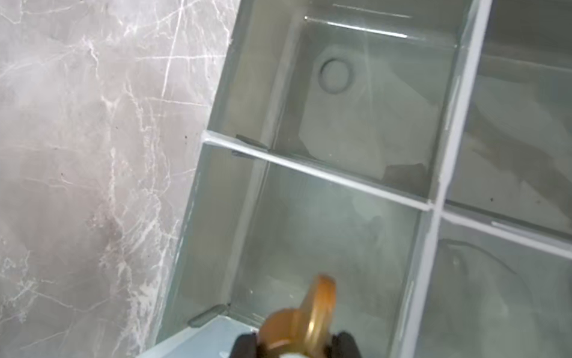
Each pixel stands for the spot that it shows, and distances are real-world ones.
### What's the straight distance from the spot at pixel (196, 140) over to the spot at pixel (42, 5)?
About 0.125 m

### Distance of the spot at pixel (196, 140) from the lens?
About 0.191 m

### Please determine whether the spot at pixel (74, 158) is closer to the camera than the spot at pixel (303, 325). Write 1 for yes and 0 for no.
0

